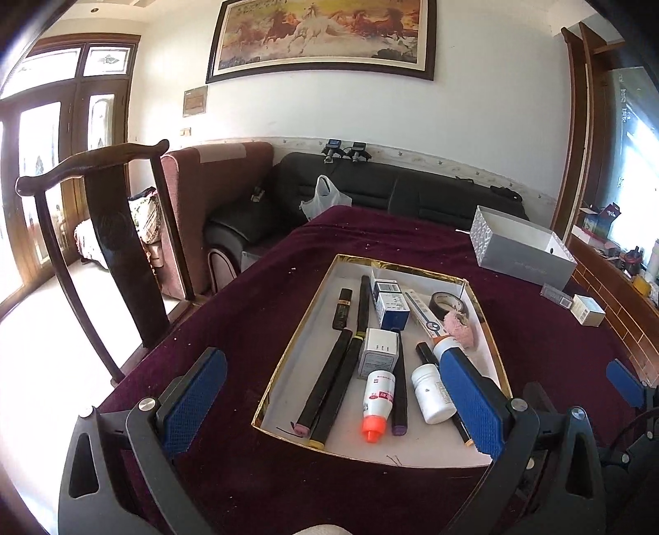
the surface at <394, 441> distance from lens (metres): 0.186
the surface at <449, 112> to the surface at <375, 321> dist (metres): 1.753
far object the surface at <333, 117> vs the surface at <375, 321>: surface at <333, 117>
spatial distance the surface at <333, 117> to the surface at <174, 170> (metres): 1.165
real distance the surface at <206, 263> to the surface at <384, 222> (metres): 1.134
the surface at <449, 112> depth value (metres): 1.335
